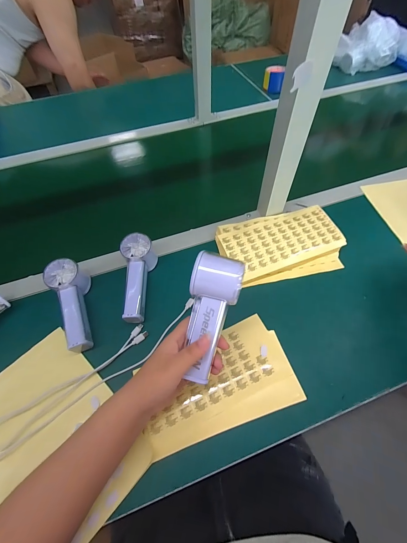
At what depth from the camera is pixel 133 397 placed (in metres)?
0.264

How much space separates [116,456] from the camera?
0.268 m

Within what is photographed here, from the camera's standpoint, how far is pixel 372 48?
2.795 ft

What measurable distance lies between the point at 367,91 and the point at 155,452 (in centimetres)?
135.7

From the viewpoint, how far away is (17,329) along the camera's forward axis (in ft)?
1.409

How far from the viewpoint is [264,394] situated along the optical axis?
34.6 cm

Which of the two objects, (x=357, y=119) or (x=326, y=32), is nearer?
(x=326, y=32)

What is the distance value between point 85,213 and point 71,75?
58.4 centimetres

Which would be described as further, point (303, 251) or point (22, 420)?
point (303, 251)

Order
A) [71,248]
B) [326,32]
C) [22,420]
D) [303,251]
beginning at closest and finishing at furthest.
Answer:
[326,32], [22,420], [303,251], [71,248]

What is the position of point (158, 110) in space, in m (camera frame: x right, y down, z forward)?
(-0.163, -0.589, 0.883)

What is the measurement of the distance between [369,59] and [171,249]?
3.445 feet

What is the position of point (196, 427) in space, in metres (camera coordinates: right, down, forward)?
(-0.009, 0.211, 0.328)

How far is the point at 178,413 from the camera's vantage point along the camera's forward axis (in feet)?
1.092

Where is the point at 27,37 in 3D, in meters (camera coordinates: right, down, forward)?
(-0.631, -0.841, 0.869)

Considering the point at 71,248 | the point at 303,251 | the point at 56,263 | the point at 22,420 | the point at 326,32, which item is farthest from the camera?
the point at 71,248

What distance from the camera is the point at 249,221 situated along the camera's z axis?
488mm

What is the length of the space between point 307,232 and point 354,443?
854mm

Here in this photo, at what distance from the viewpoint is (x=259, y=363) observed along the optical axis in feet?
1.199

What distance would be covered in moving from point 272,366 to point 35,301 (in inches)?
17.20

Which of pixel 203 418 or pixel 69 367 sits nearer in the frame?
pixel 203 418

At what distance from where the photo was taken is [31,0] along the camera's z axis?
29.47 inches

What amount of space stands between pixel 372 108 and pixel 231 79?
91.6 centimetres
